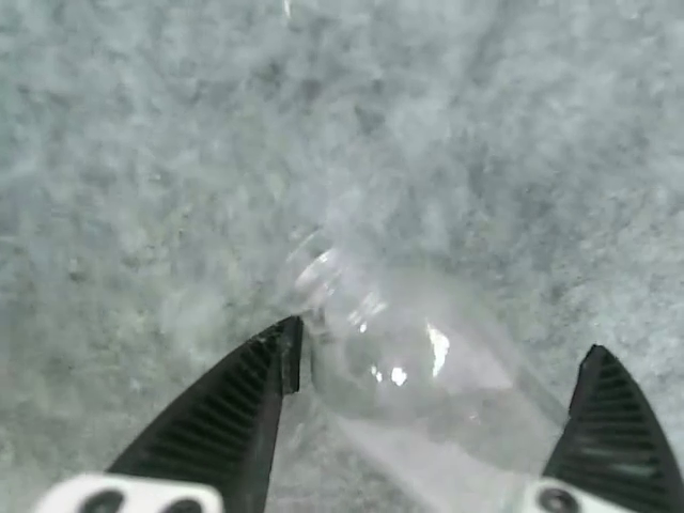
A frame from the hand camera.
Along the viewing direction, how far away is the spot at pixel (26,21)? 9.2 cm
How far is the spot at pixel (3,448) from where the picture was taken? 13.6 cm
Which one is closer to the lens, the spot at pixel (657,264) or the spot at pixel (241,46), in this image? the spot at pixel (241,46)
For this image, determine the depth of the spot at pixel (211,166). 10.5 cm
